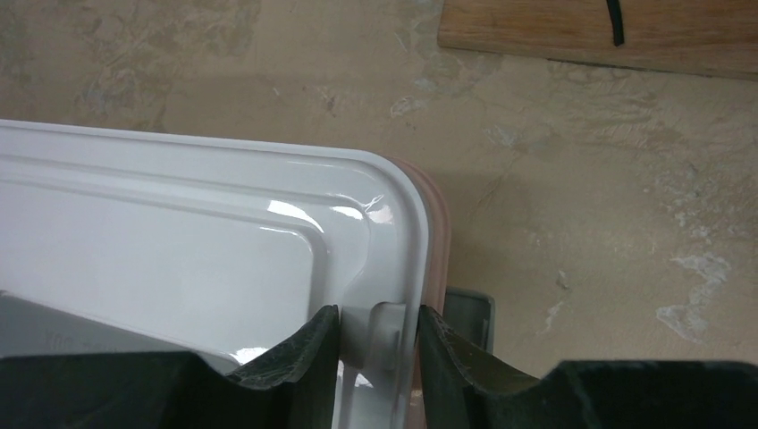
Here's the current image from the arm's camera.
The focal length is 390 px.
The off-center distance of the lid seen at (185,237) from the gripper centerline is 0.101 metres to the left.
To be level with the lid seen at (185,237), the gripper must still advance 0.059 metres.
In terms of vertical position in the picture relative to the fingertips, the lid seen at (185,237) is further up.
